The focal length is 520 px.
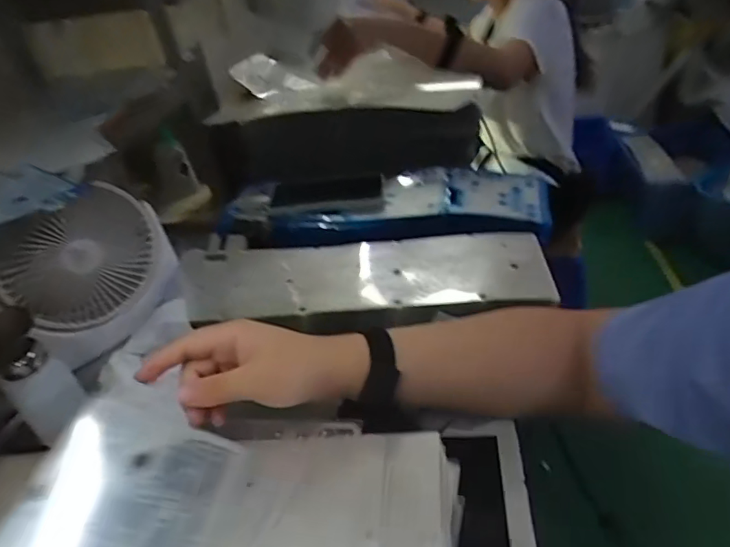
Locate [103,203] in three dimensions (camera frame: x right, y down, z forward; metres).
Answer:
(-0.292, -0.078, 0.577)

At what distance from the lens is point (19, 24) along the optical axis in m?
0.68

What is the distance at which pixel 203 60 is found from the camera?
1.38 metres

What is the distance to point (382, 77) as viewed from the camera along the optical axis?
808 mm

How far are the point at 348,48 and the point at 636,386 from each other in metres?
0.70

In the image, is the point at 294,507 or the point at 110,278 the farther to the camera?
the point at 110,278

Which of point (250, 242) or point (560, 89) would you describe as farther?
point (560, 89)

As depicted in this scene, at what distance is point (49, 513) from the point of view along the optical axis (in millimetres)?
326

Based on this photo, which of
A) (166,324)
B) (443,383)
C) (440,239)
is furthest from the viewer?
(440,239)

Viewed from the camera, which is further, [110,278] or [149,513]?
[110,278]

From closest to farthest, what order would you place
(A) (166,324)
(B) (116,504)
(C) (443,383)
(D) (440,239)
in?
1. (B) (116,504)
2. (C) (443,383)
3. (A) (166,324)
4. (D) (440,239)

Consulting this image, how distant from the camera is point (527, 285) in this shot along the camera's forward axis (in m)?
0.54

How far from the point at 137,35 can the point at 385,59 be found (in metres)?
0.39

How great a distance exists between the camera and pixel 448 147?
2.916 ft

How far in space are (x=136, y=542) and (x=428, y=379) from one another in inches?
9.27

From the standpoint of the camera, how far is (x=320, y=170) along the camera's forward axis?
0.87 m

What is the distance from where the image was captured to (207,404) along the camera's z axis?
0.38 metres

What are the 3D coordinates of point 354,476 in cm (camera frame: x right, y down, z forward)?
(-0.8, 15.1, 38.2)

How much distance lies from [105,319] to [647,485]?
0.64 metres

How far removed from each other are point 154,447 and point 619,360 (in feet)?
1.15

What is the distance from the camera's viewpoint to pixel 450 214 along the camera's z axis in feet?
2.24

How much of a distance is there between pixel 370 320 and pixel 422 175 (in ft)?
0.94

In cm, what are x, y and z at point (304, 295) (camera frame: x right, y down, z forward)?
(-6.7, 2.5, 57.5)
